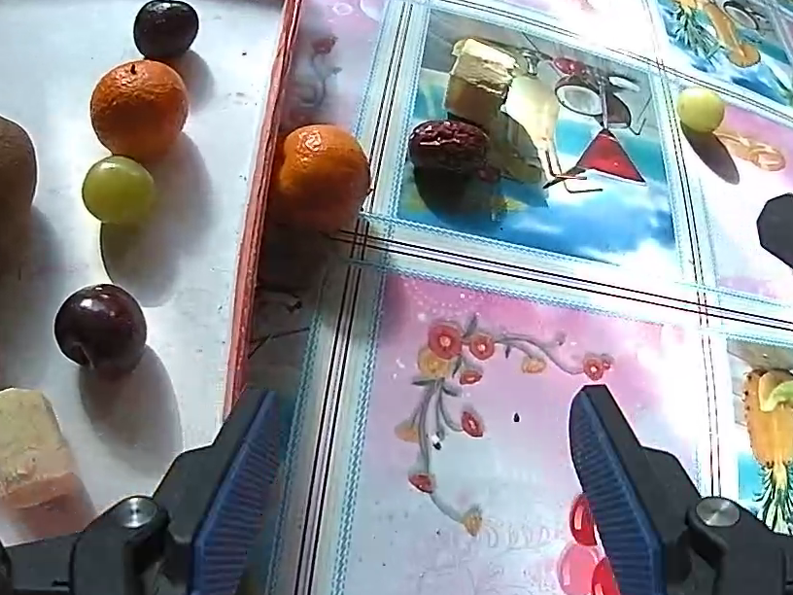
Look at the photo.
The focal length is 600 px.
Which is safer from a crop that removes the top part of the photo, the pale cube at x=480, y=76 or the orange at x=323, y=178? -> The orange
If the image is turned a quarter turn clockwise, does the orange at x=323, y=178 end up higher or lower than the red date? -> Higher
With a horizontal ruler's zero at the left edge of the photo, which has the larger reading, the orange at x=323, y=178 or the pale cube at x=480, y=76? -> The pale cube
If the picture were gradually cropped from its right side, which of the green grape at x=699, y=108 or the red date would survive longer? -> The red date
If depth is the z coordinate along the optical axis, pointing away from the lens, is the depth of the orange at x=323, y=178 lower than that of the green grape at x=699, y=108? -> Yes
